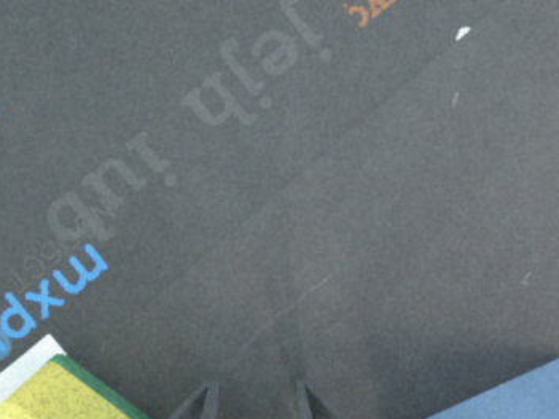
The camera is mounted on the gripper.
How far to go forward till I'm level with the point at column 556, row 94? 5 millimetres.
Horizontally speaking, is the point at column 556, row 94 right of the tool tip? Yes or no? Yes.
